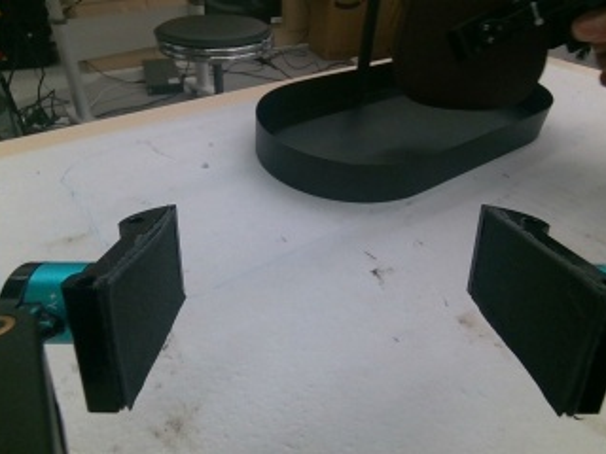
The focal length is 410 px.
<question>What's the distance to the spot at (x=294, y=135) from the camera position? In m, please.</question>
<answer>Roughly 0.350 m</answer>
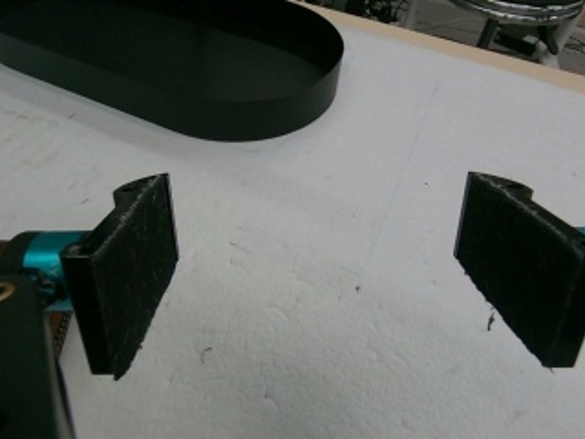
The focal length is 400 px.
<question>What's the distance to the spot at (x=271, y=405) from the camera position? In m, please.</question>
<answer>Roughly 0.151 m</answer>
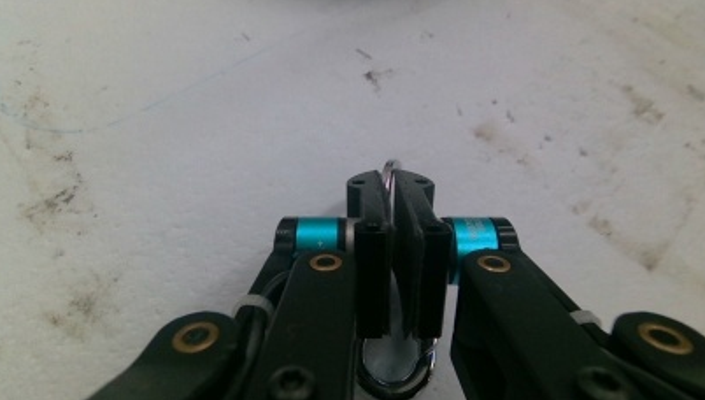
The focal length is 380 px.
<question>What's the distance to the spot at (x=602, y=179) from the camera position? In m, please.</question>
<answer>Roughly 0.140 m</answer>
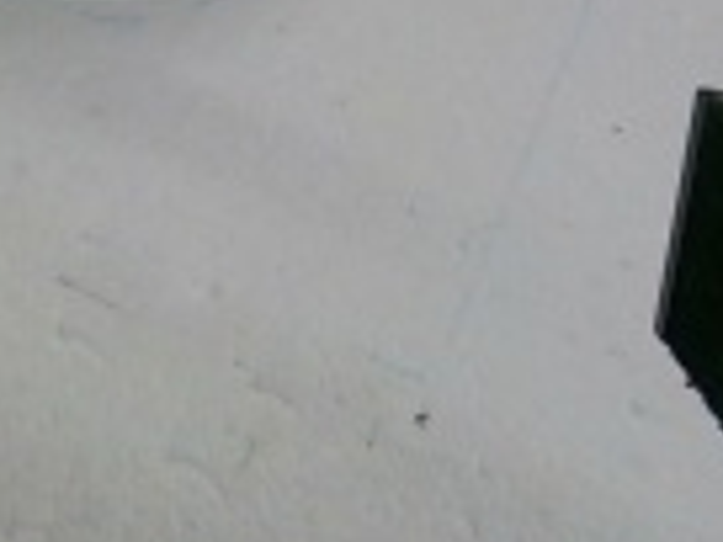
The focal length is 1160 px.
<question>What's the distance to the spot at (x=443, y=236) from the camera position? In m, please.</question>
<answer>Roughly 0.223 m</answer>
